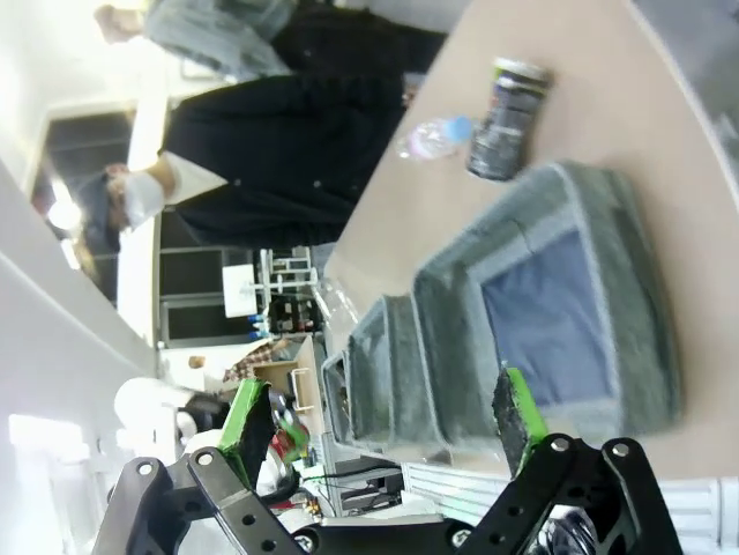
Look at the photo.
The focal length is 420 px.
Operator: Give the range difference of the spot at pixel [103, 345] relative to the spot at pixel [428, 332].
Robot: ~118.9 inches
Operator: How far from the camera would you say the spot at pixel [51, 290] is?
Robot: ~102.0 inches
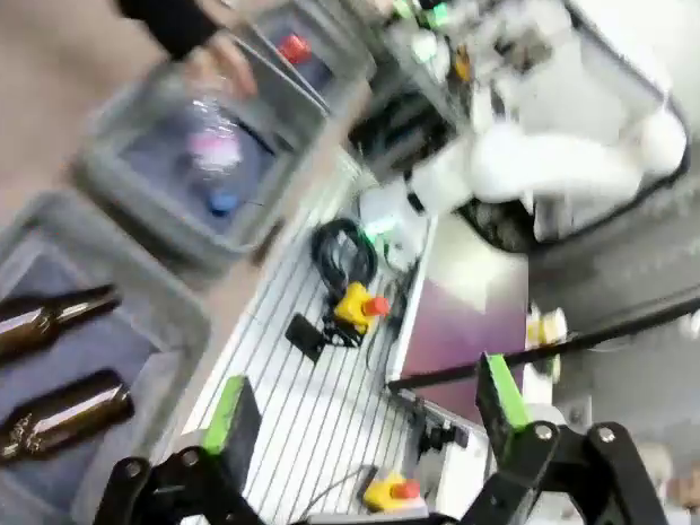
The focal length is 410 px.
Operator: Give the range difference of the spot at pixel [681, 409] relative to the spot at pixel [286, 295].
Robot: ~43.4 inches
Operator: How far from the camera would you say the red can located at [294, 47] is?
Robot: ~26.6 inches
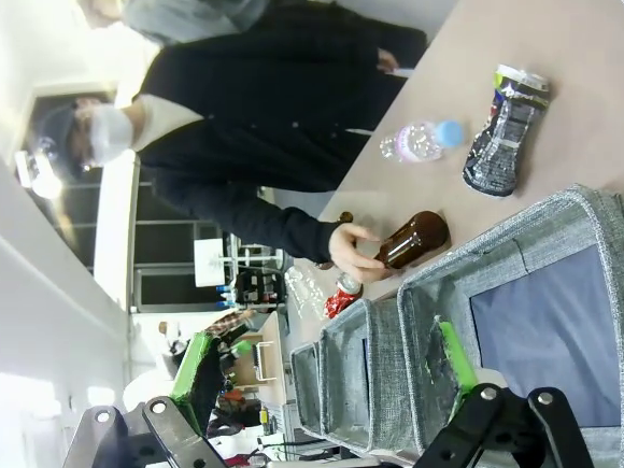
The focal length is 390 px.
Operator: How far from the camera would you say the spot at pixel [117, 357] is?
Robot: ~177.9 inches
